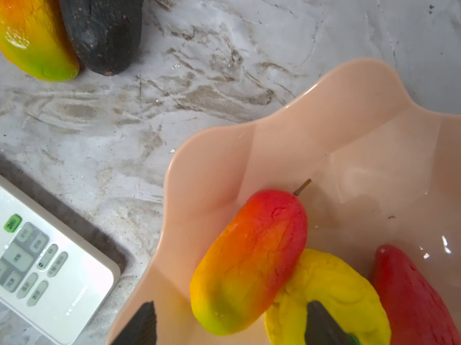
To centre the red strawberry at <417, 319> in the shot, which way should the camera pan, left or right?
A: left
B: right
B: right
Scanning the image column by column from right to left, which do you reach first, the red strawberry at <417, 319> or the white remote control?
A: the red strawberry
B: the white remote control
A: the red strawberry
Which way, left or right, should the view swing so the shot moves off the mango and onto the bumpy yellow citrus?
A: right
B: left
A: right
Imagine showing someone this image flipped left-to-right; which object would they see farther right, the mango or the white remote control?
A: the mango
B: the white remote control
B: the white remote control
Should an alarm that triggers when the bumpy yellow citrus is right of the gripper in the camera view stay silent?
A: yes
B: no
B: no
